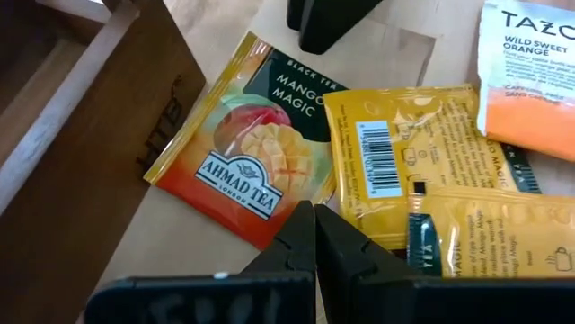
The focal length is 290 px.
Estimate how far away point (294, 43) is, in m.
0.132
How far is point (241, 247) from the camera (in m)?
0.104
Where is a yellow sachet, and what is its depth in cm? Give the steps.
Location: (406, 138)
Edge pixels: (336, 175), (519, 148)
Span in pixels = sqrt((519 - 336)^2 + (175 - 148)^2) = 185 px
Physical span ≈ 6.8 cm
Depth = focal length * physical span / span in pixels = 290 * 6.8 / 185 = 10.7 cm
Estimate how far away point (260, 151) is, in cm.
10.9
